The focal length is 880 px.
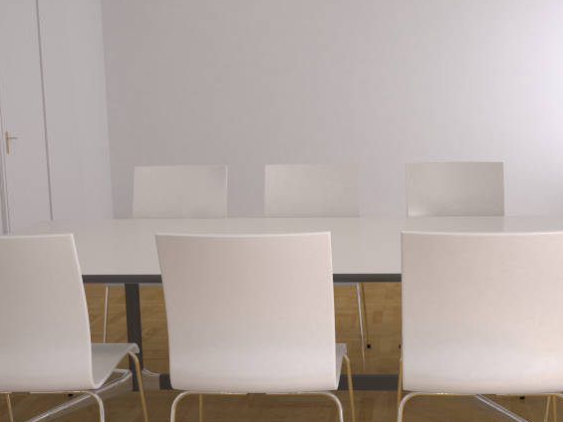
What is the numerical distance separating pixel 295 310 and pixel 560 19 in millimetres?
6731

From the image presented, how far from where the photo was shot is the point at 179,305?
2486 mm

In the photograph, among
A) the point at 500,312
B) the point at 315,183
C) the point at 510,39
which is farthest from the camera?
the point at 510,39

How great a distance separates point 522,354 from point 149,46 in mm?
7065

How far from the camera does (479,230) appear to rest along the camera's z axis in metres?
3.51

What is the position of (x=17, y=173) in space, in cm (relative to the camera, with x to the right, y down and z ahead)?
(-201, -28, 692)

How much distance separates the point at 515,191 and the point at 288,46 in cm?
265

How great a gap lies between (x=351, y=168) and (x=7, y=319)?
7.15 ft

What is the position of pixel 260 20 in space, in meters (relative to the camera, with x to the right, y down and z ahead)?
(-0.20, -1.86, 8.67)

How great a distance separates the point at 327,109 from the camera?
28.5 ft

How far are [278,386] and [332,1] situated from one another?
260 inches

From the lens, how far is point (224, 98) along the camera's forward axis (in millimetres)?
8826

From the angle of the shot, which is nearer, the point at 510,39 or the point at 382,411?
the point at 382,411

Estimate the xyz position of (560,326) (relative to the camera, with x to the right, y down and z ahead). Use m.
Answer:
(0.76, 0.32, 2.36)

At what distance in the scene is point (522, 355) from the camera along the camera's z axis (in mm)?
2370

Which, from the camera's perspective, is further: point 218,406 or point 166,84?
point 166,84

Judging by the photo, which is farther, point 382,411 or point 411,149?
point 411,149

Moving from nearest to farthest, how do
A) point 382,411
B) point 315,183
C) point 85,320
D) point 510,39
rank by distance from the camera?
point 85,320
point 382,411
point 315,183
point 510,39

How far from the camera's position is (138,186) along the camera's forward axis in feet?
14.7

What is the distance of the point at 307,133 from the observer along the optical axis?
28.7 ft

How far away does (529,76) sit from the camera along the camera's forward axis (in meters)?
8.38

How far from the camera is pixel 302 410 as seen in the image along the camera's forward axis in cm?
360

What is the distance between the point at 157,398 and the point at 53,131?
435 cm
